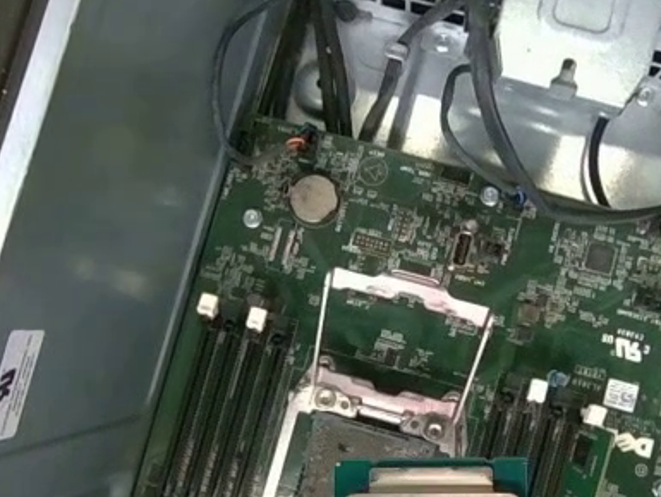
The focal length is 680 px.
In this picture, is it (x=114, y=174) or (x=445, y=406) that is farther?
(x=445, y=406)

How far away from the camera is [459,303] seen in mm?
280

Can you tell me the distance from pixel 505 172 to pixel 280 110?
0.104 meters

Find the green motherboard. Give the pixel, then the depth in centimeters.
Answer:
[622, 289], 27.4 centimeters

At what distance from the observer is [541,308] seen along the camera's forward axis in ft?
0.908

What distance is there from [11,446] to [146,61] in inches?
4.56

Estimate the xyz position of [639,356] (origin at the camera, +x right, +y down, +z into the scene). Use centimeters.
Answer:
(12.8, 4.5, 27.0)

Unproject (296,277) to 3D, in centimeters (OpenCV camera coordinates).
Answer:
(-1.4, 1.3, 29.0)

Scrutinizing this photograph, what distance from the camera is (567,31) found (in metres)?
0.208

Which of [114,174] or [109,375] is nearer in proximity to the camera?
[114,174]

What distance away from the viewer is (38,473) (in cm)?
20.9

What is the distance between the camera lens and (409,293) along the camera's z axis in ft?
0.929

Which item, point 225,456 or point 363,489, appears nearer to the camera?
point 363,489

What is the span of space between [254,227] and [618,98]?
15.5 cm

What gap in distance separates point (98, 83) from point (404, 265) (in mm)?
143

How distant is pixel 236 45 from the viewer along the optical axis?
0.277 m

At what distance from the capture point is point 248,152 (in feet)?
0.973

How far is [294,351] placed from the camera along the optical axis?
28.6cm
